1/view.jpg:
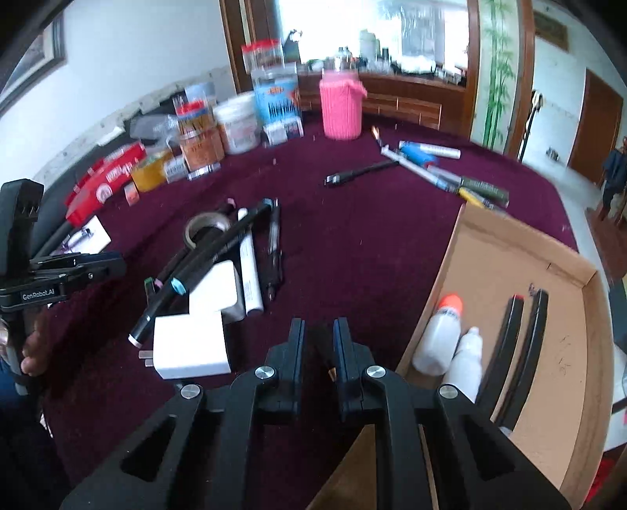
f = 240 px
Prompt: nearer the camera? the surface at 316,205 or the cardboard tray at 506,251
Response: the cardboard tray at 506,251

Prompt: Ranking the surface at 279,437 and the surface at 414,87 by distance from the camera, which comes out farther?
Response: the surface at 414,87

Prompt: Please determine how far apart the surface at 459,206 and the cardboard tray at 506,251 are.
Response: 9.5 cm

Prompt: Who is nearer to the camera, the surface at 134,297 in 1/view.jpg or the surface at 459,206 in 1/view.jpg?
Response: the surface at 134,297 in 1/view.jpg

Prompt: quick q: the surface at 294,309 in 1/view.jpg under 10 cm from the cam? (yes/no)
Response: no

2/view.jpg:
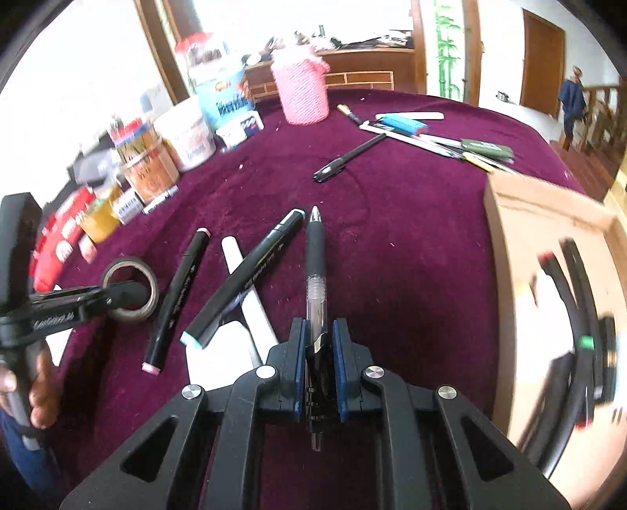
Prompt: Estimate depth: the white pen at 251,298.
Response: 16.6 cm

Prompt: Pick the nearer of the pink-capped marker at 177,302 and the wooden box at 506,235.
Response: the wooden box

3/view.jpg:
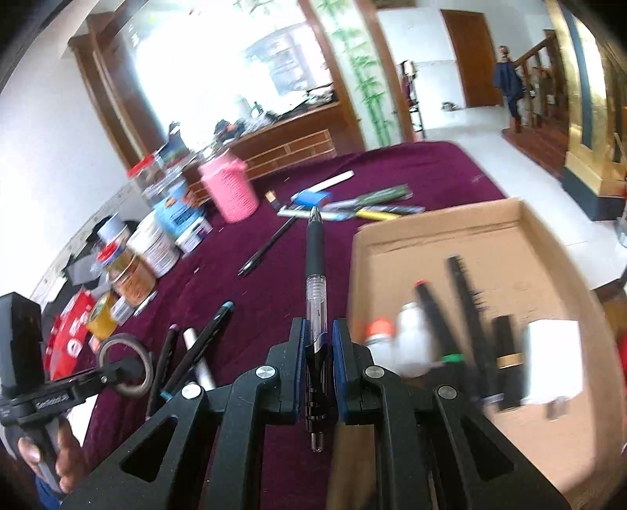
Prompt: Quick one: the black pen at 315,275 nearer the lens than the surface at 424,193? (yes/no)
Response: yes

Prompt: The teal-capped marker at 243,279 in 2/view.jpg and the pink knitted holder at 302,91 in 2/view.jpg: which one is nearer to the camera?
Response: the teal-capped marker

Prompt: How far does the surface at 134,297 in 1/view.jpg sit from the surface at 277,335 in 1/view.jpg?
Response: 18.4 cm

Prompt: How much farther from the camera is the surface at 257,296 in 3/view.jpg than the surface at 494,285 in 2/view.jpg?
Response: 15.6 cm

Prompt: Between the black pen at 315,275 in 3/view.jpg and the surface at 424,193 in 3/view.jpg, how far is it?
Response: 28.9 cm

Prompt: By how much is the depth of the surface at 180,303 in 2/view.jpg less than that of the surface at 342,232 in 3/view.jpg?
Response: 15.2 cm

